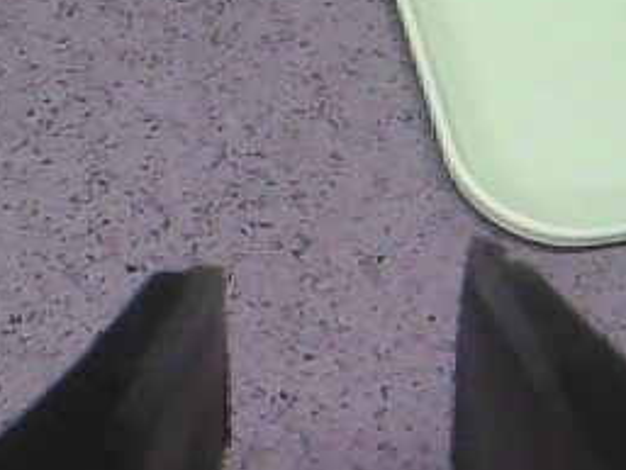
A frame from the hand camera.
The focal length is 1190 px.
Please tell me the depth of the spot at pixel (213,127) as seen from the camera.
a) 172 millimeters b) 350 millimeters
b)
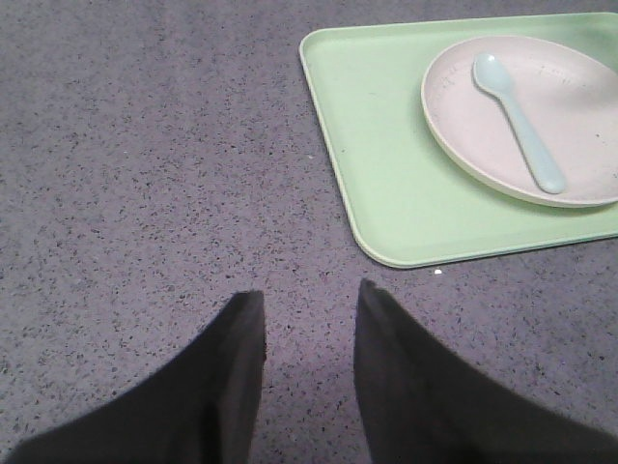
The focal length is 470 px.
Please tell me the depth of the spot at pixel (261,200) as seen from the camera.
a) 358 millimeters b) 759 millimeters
a)
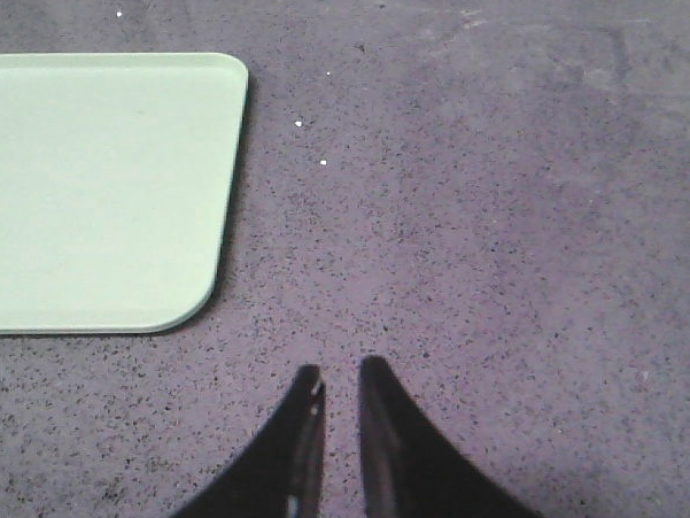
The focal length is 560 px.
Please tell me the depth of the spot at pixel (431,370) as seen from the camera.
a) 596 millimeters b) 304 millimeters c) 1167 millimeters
b)
